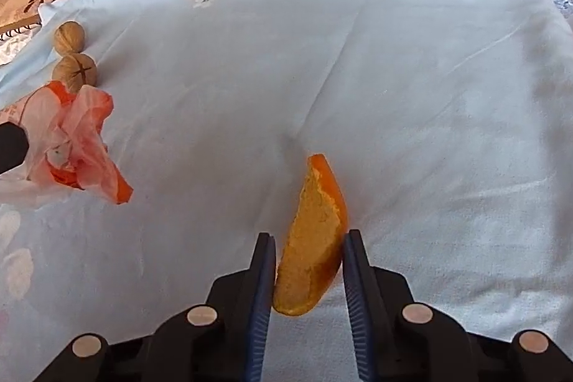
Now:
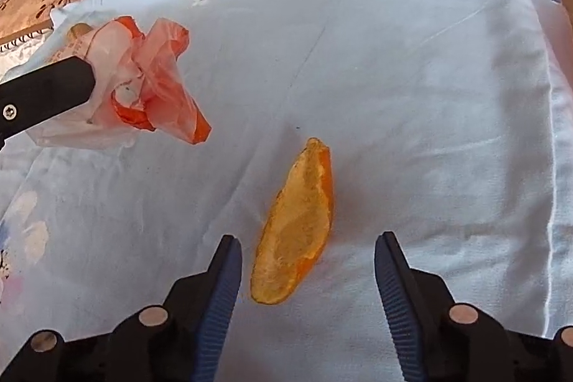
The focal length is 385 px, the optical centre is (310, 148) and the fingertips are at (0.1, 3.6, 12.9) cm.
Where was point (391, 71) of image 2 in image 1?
[422, 98]
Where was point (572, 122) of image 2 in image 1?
out of view
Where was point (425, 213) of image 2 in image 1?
[472, 265]
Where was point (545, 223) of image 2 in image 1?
out of view
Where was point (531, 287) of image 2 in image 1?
out of view
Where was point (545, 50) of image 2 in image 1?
out of view
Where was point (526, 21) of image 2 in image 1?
[567, 48]
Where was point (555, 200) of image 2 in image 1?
out of view
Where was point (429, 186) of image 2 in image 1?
[476, 234]
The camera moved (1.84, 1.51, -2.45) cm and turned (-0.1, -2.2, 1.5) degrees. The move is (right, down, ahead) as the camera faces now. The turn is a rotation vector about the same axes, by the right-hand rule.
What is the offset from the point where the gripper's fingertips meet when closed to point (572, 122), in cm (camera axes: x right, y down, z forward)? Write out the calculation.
In image 1: out of view, so can't triangulate
Depth by eye ~ 14.4 cm
Right of the camera ~ 11.8 cm
Down from the camera ~ -1.2 cm
Offset = (right, down, depth) - fingertips = (11.8, -1.2, 14.4) - (0.1, 3.6, 12.9) = (11.7, -4.8, 1.5) cm
Between the fingers? no
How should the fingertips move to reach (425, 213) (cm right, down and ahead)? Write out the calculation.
In image 1: (472, 265)
Lens distortion: too large to triangulate
Depth by eye ~ 14.9 cm
Right of the camera ~ 4.6 cm
Down from the camera ~ 2.6 cm
Offset = (right, down, depth) - fingertips = (4.6, 2.6, 14.9) - (0.1, 3.6, 12.9) = (4.5, -1.0, 2.0) cm
Between the fingers? no
